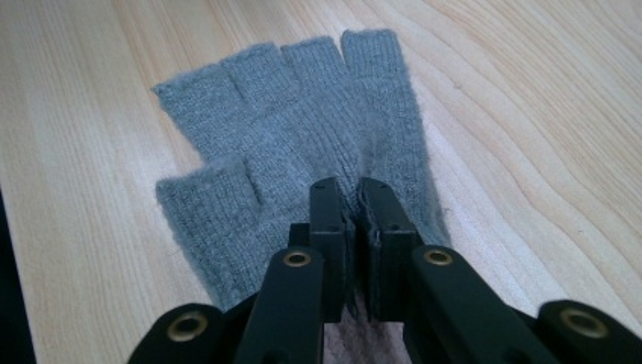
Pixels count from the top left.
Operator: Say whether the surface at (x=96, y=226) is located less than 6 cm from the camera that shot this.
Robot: no
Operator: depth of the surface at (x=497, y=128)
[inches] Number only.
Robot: 6.7
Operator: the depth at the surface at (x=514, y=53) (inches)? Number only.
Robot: 7.2
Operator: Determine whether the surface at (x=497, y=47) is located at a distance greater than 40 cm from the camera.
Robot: no
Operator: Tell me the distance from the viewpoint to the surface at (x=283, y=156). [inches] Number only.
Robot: 4.0
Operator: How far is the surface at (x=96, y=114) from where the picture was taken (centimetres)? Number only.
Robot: 17.6
